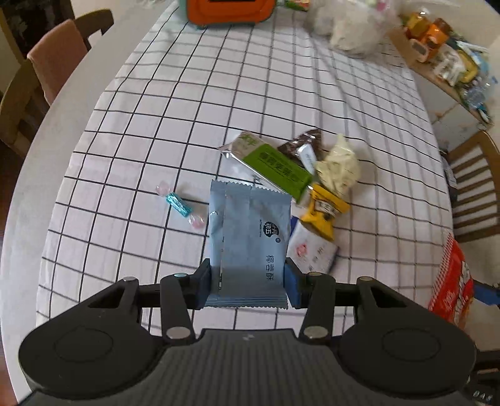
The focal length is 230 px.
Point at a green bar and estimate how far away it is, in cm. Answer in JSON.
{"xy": [275, 162], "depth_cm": 28.1}
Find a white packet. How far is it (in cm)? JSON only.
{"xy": [312, 253], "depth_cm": 25.7}
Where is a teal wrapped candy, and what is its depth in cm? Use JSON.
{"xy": [178, 204], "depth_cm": 25.7}
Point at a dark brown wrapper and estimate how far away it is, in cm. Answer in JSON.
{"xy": [302, 141], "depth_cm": 28.2}
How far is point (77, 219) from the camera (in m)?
0.236
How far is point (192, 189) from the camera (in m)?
0.273
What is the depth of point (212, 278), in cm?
13.0
